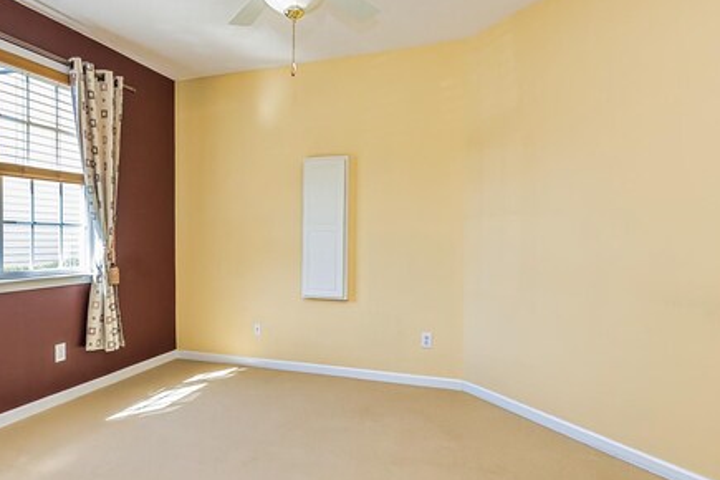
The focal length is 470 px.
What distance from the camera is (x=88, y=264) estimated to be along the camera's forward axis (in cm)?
329

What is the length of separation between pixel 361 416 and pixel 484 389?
99 centimetres

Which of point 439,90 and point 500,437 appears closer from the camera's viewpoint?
point 500,437

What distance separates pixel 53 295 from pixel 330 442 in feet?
6.79

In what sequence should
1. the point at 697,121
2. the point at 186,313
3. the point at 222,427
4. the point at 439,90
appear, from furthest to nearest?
the point at 186,313 > the point at 439,90 > the point at 222,427 > the point at 697,121

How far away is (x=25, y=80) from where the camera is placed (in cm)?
273

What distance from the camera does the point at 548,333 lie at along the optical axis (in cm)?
309

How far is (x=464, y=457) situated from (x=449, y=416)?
0.57 m

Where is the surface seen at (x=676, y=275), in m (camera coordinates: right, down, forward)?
(1.49, 0.17, 2.46)

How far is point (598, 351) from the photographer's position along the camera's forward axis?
2.80m

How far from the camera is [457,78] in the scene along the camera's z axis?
3641mm

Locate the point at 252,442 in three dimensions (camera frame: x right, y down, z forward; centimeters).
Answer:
(-62, 115, 262)

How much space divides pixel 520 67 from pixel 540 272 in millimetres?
1353

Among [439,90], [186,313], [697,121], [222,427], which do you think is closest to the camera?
[697,121]

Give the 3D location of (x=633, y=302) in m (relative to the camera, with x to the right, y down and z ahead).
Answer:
(1.39, 0.32, 2.64)

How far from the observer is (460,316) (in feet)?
12.2

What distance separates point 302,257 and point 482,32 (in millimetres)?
2206

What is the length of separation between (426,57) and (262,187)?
1.72 metres

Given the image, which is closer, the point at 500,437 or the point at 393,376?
the point at 500,437

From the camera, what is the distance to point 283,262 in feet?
13.3

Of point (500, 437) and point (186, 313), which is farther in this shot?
point (186, 313)

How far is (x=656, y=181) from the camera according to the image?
252 cm

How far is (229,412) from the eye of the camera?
3.03m
